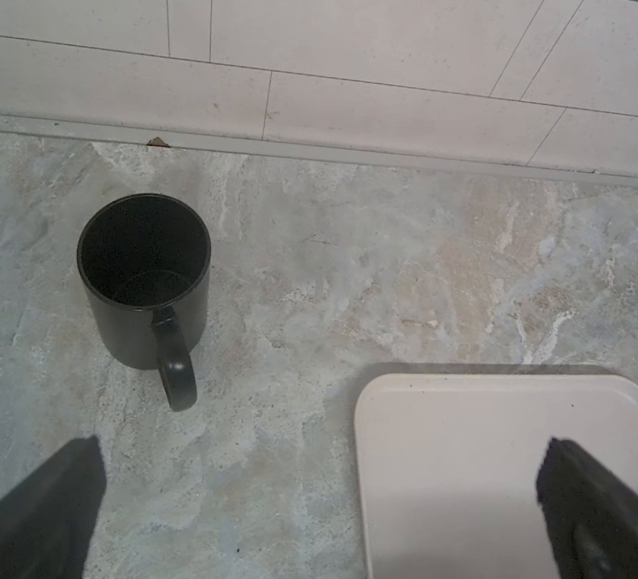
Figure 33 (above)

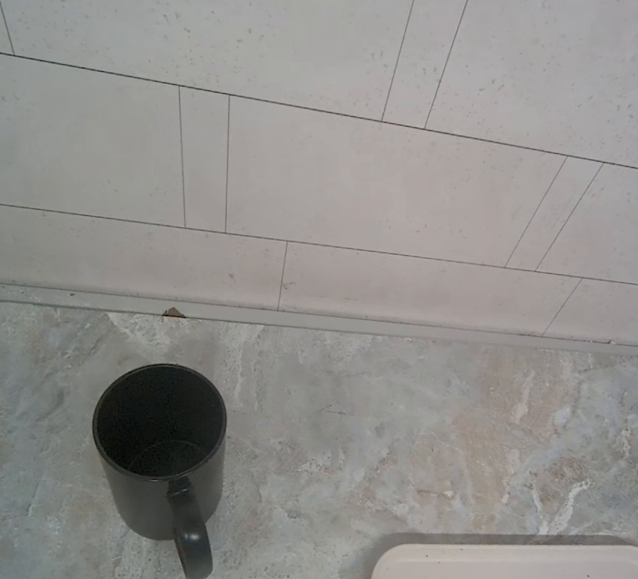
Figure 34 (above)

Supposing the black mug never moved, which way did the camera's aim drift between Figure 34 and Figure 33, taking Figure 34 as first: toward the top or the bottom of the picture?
the bottom
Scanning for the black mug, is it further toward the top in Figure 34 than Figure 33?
no
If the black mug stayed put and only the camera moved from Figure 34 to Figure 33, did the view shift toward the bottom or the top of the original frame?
the bottom
